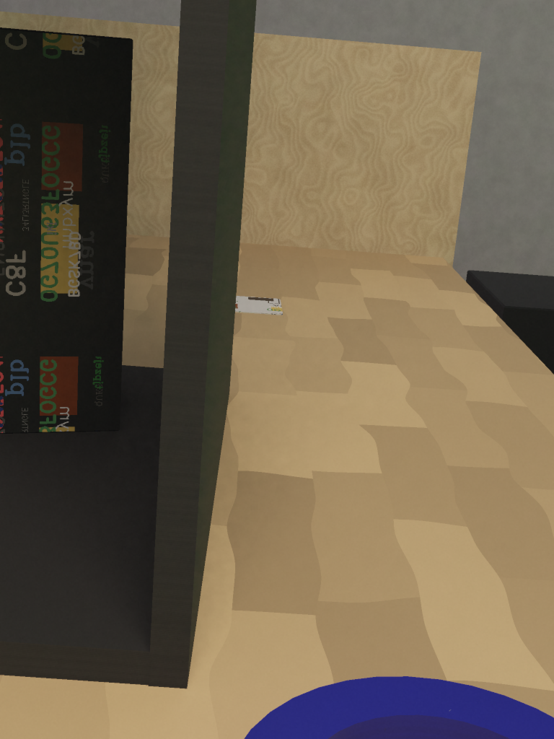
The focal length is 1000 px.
How far is the surface at [532, 133] from where the picture was taken in mm? Leave out the unit.
Answer:
3718
Report the depth difference of the surface at [467, 266] with respect to the surface at [45, 27]. [mm] Leave out the unit.
Answer:
2907
What is the distance between the camera and the surface at [27, 541] in mm? Leave out the unit.
Answer:
395
The surface at [182, 448] closer than 200 millimeters to the lens?
Answer:
no
Where along the depth axis is the surface at [58, 124], counting from the camera in mm? Leave out the unit.
Answer:
459
how about the surface at [495, 517], is it farther than 230 millimeters from the camera
Answer:
yes
Between the surface at [495, 517] and the surface at [58, 124], how far is it in mm? Leave out the unit.
Answer:
276
